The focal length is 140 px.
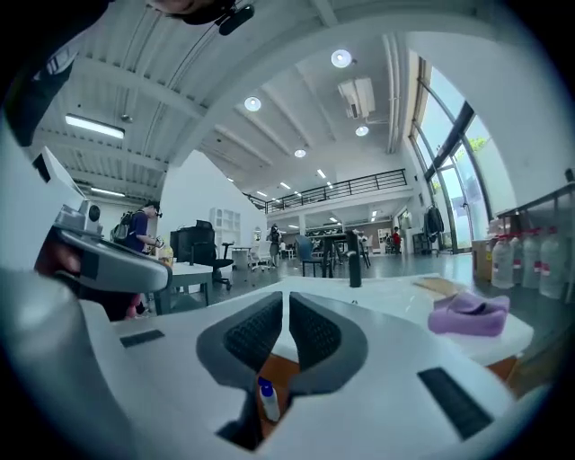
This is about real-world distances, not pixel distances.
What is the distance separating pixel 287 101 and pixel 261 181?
5.38 m

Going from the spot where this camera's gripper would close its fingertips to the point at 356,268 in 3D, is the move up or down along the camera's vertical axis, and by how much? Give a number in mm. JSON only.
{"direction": "down", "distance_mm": 81}

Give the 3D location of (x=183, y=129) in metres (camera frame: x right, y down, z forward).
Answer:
(-1.787, -1.670, 1.655)

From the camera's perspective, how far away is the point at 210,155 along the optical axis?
6698mm

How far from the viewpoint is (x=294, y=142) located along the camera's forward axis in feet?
21.56

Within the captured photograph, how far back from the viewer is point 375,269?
2605 mm

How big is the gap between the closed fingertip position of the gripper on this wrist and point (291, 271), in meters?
3.44

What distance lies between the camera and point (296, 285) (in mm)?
501

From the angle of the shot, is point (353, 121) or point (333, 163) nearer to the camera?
point (353, 121)

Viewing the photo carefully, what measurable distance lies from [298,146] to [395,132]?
483.6 centimetres

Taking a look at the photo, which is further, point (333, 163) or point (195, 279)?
point (333, 163)

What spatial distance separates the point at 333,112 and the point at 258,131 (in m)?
3.60

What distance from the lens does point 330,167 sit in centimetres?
680.2

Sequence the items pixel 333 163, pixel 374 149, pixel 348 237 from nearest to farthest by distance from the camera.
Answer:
pixel 348 237, pixel 374 149, pixel 333 163

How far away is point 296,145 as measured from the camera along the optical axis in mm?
6763

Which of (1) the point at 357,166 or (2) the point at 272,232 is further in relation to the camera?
(1) the point at 357,166

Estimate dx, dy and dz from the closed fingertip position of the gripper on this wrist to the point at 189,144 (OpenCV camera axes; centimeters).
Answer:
(-166.4, -145.6, 164.8)

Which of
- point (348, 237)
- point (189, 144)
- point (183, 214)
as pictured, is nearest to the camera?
point (348, 237)

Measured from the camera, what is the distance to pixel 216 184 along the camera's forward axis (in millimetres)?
3942

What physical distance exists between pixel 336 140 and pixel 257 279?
7.26m

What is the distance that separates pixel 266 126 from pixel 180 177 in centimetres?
482.2

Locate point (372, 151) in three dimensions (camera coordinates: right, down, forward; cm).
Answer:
(404.1, -368.1, 540.9)

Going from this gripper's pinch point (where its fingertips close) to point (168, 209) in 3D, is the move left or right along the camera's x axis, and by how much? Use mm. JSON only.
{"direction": "left", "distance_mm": 2508}

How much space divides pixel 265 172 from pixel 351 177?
5524 millimetres

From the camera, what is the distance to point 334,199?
610.2 centimetres

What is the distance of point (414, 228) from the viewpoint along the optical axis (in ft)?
13.31

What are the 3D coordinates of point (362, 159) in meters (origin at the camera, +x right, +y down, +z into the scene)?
(3.583, -3.307, 5.682)
